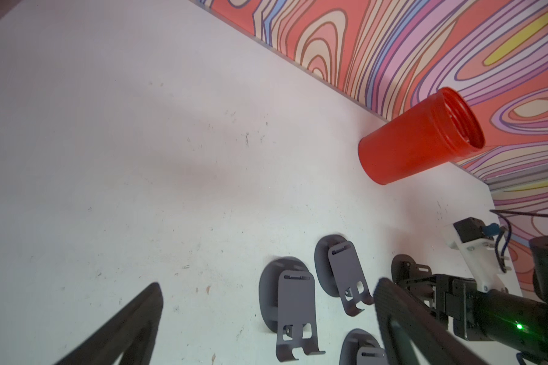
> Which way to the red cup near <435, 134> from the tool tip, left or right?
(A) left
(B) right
B
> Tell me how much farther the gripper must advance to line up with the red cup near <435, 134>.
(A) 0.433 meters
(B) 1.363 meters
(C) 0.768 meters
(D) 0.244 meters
D
